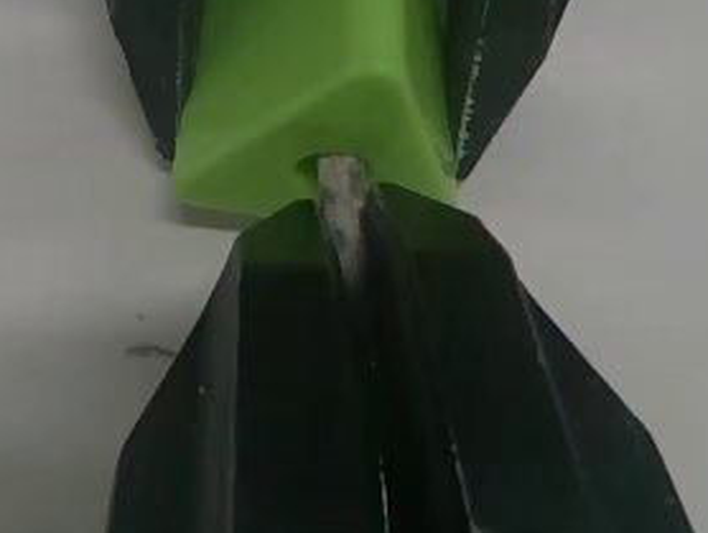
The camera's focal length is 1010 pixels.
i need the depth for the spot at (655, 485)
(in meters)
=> 0.066 m
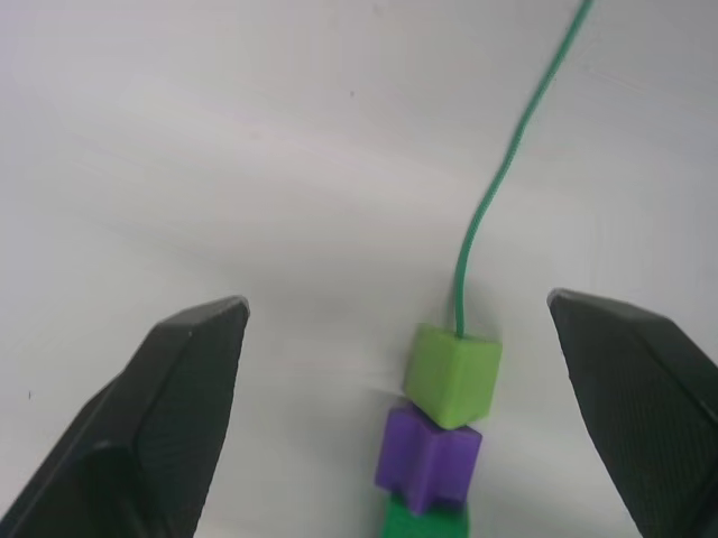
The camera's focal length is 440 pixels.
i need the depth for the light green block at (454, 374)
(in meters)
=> 0.139 m
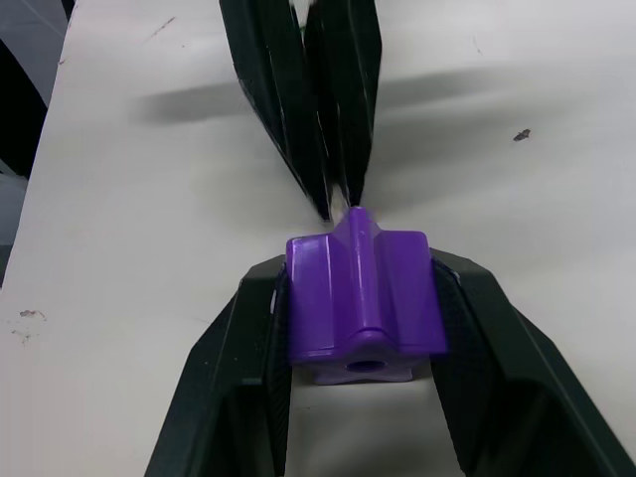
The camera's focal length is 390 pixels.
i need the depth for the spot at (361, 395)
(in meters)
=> 0.090 m
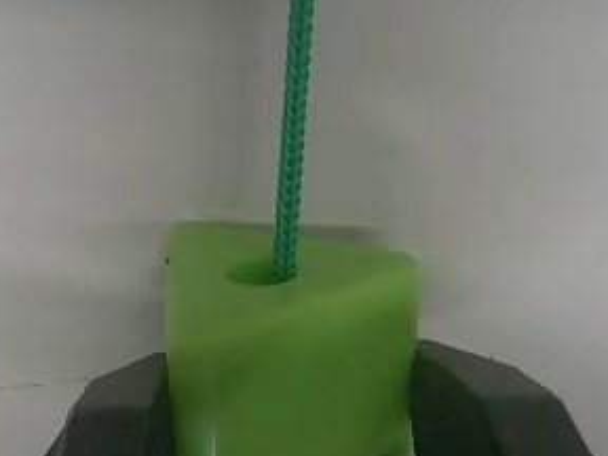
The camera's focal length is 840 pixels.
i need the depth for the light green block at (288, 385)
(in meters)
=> 0.086 m
